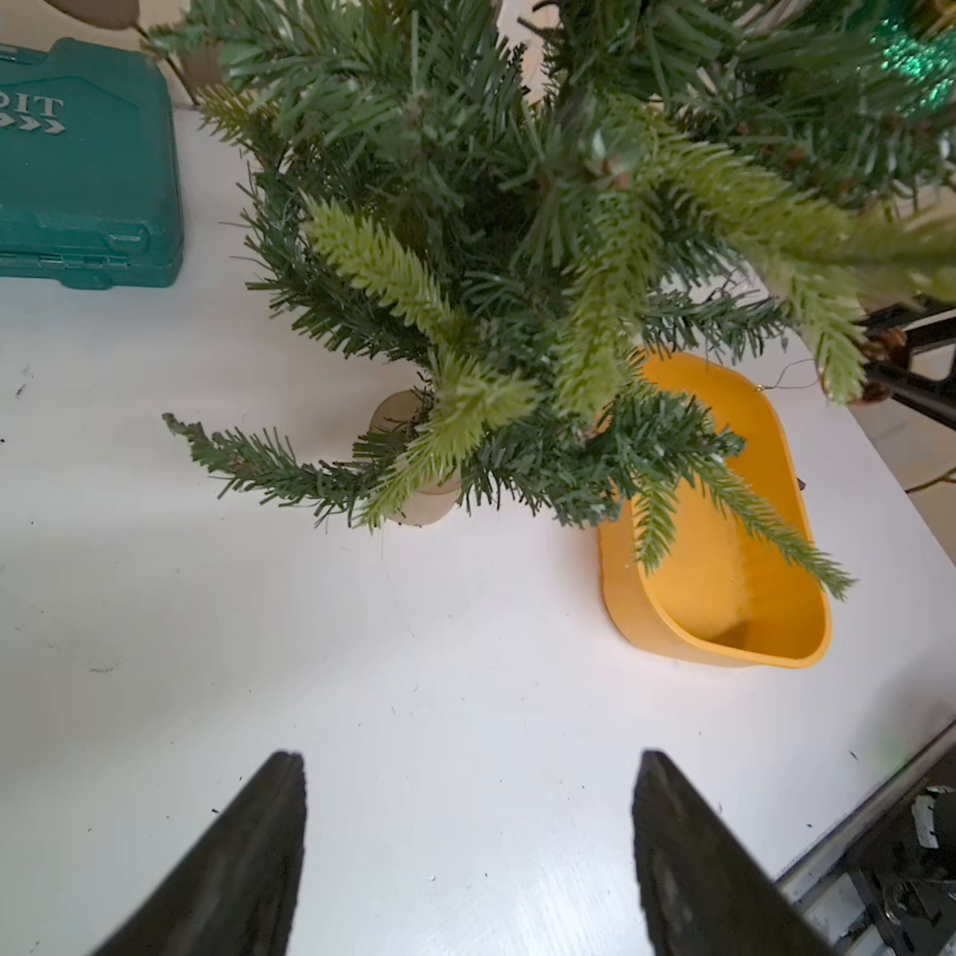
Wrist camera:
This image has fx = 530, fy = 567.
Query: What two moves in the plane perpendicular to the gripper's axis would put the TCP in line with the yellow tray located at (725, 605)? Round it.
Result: right 21 centimeters; down 20 centimeters
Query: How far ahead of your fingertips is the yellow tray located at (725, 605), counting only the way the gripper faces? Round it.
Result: approximately 28 centimeters
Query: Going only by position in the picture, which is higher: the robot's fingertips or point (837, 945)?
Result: the robot's fingertips
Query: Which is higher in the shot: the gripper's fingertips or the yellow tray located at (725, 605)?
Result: the yellow tray located at (725, 605)
